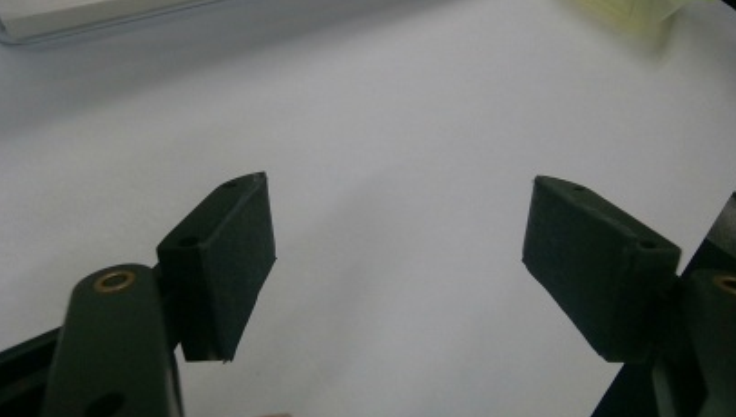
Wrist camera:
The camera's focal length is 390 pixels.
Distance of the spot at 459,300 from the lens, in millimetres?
I'd say 176 millimetres.
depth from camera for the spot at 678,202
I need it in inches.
I'd say 10 inches.
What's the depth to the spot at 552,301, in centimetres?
I'd estimate 19 centimetres.
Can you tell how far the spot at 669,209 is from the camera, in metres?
Around 0.25 metres.
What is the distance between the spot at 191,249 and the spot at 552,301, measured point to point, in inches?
About 7 inches.
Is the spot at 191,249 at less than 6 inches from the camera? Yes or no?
Yes
